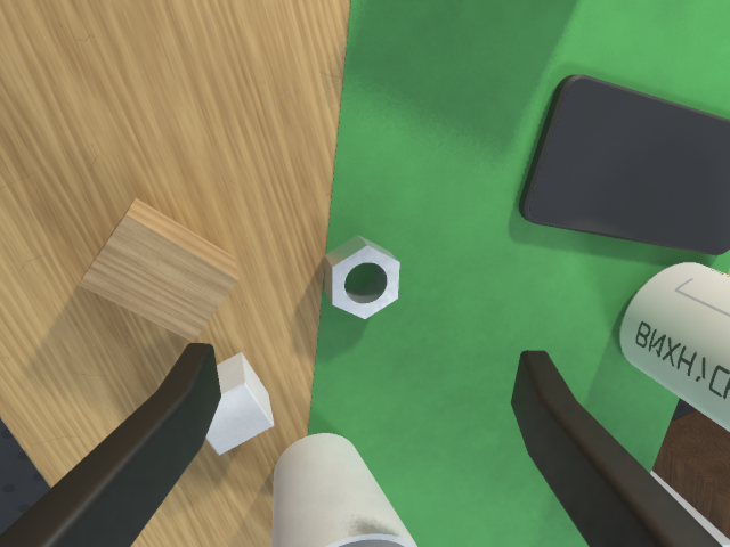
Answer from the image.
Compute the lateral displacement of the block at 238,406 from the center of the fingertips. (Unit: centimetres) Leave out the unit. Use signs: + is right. -5.7
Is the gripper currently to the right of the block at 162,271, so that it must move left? yes
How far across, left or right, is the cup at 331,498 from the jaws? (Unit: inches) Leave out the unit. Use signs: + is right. -0.6
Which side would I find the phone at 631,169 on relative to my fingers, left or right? right
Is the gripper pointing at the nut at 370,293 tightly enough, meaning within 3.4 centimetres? yes
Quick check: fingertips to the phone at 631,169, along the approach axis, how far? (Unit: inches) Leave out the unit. 5.2
